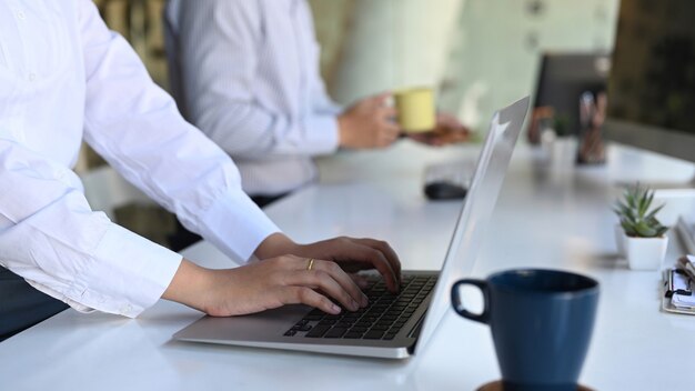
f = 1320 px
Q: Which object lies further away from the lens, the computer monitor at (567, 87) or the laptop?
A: The computer monitor is more distant.
